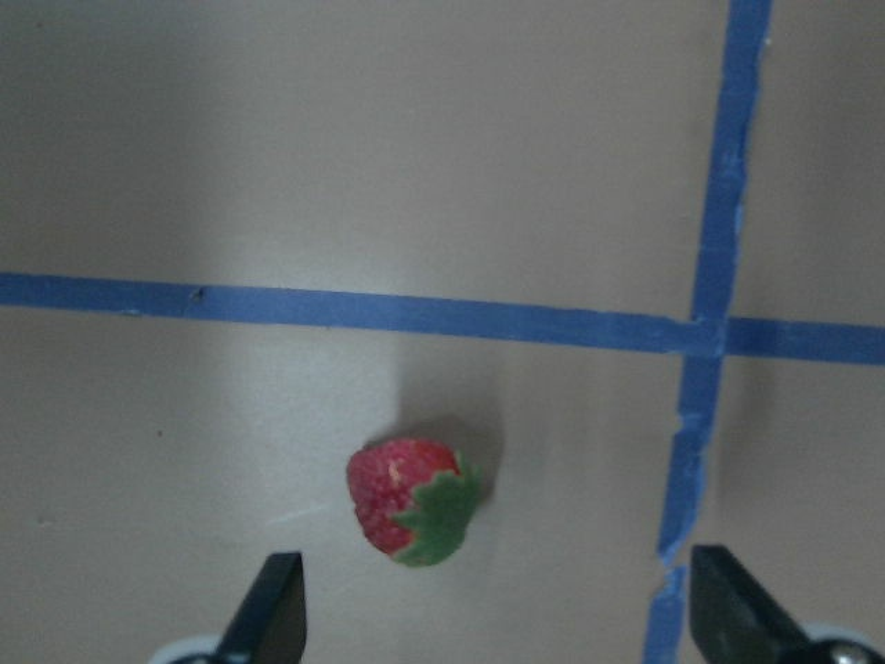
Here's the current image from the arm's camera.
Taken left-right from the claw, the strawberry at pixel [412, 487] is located 0.020 meters left.
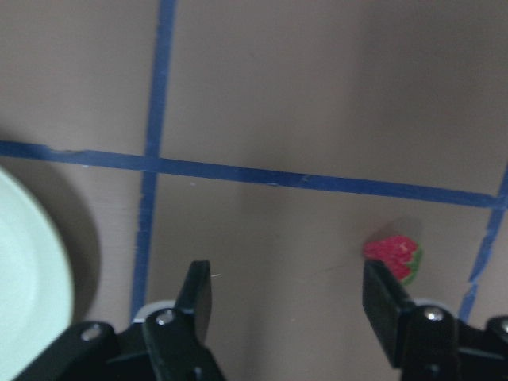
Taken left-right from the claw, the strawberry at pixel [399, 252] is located 0.076 meters right.
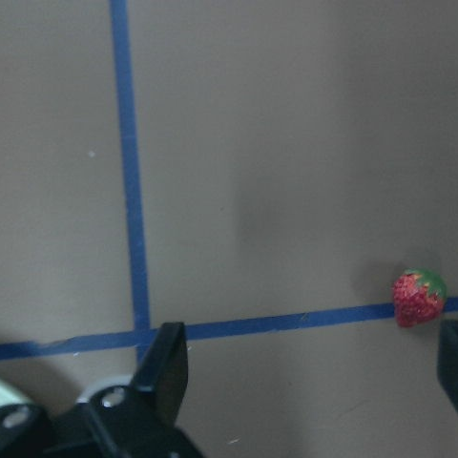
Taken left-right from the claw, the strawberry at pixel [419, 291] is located 0.068 meters right.
